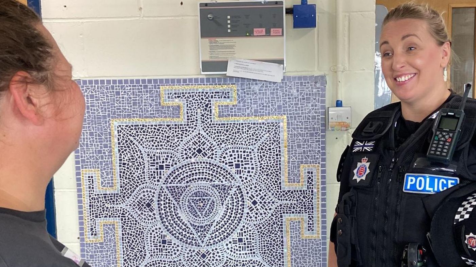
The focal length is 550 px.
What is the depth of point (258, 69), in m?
2.025
